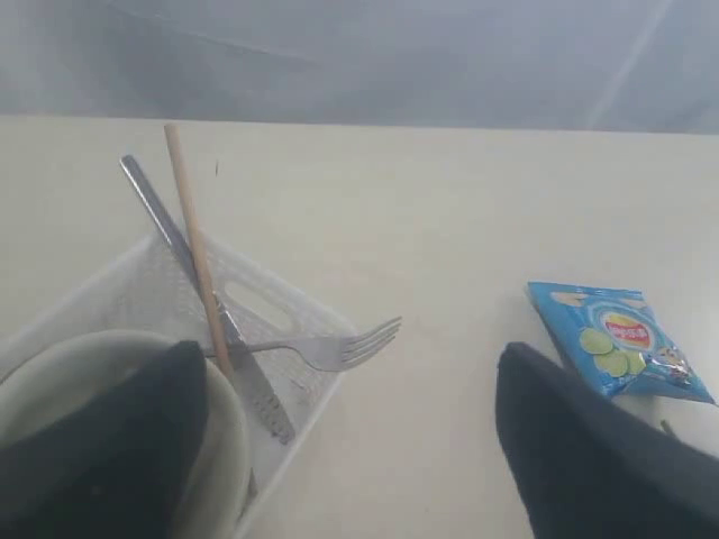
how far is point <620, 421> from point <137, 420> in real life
73 millimeters
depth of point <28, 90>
792 millimeters
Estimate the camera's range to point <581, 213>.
652 millimeters
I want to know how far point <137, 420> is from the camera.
85 millimeters
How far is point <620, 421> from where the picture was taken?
85 millimeters
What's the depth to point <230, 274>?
414 millimeters
